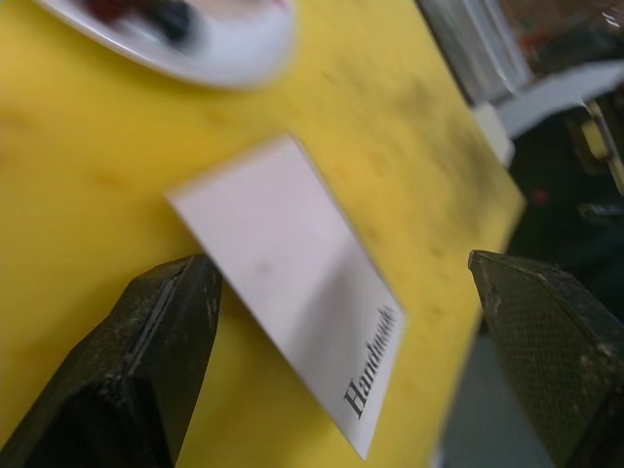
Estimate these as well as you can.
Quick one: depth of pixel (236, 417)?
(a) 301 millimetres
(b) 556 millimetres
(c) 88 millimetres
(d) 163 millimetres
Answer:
(c) 88 millimetres
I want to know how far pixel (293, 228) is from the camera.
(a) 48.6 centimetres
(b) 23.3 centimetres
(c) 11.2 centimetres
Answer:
(c) 11.2 centimetres
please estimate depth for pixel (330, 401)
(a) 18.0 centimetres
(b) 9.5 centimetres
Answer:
(b) 9.5 centimetres
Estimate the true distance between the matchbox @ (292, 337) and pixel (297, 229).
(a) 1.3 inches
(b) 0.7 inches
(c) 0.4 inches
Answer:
(a) 1.3 inches
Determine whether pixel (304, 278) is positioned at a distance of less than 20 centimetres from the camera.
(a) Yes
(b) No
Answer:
(a) Yes
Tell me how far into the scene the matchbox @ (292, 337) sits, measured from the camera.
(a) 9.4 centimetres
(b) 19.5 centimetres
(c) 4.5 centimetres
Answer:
(a) 9.4 centimetres
